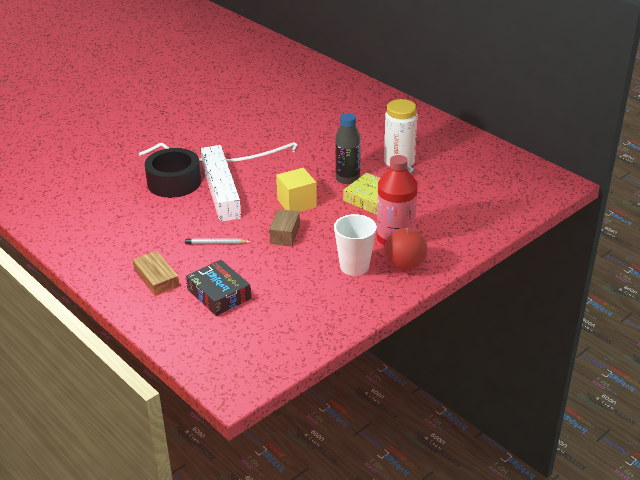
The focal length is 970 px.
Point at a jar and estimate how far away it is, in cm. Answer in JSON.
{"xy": [400, 130], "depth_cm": 187.1}
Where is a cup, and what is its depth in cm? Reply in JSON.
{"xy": [354, 243], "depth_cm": 160.8}
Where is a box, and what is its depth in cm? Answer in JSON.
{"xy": [220, 183], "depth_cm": 181.6}
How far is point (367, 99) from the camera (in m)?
2.165
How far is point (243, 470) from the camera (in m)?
2.412
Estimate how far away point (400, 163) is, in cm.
164.2
